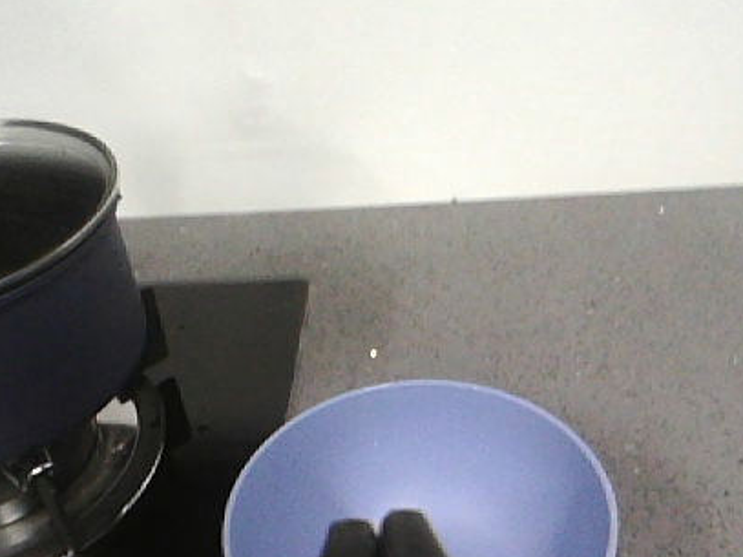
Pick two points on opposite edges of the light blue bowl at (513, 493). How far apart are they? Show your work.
Actual size ≈ 15.0 cm
Edge pixels: (232, 492), (616, 542)
Apparent size = √((616 - 232)² + (542 - 492)²) = 387 px
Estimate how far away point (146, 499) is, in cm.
45.6
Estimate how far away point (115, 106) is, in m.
0.642
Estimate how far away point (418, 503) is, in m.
0.428
